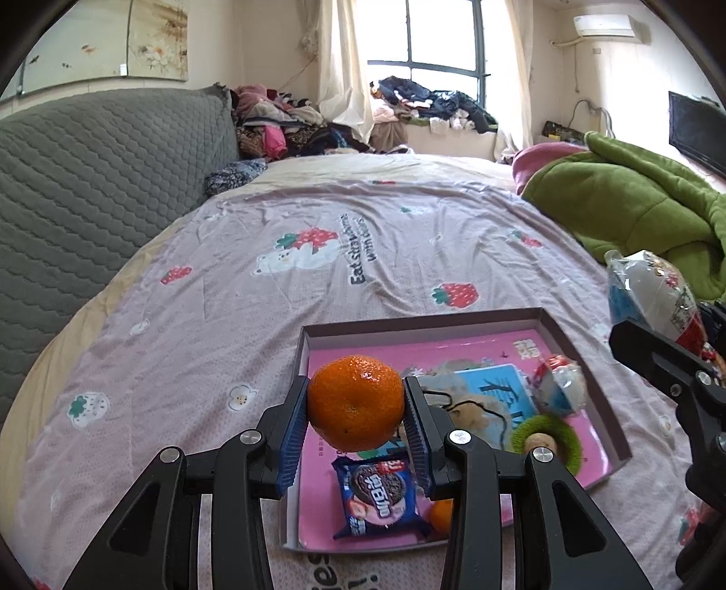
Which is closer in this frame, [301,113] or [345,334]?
[345,334]

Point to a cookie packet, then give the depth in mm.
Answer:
(379, 497), 162 mm

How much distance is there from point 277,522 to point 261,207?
0.693 m

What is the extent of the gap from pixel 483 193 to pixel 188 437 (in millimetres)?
859

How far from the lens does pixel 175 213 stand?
80.4 centimetres

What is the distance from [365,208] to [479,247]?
0.282 metres

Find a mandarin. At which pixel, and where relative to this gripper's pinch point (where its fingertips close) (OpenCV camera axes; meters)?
(355,410), offset (-0.001, 0.000, -0.036)

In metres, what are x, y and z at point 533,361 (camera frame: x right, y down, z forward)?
(0.200, 0.058, 0.272)

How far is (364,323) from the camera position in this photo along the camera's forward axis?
1.005ft

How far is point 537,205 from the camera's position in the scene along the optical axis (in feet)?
2.032

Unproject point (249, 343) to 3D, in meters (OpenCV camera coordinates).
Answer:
(-0.130, 0.039, 0.315)

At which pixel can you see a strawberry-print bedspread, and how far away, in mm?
(272, 291), 394 mm

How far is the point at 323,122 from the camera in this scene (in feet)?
5.562

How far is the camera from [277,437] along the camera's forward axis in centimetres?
7.7

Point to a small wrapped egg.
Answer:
(559, 390)

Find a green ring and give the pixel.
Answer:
(547, 443)

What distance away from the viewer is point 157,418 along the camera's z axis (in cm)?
22.6

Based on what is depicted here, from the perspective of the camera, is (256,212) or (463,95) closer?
(256,212)

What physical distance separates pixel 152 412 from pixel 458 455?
1.015 ft

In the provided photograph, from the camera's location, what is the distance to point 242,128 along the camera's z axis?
53.53 inches

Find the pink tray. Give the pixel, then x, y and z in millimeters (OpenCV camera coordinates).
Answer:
(424, 327), at (75, 18, 310)

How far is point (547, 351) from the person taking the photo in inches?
11.01

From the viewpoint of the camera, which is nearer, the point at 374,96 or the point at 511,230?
the point at 511,230
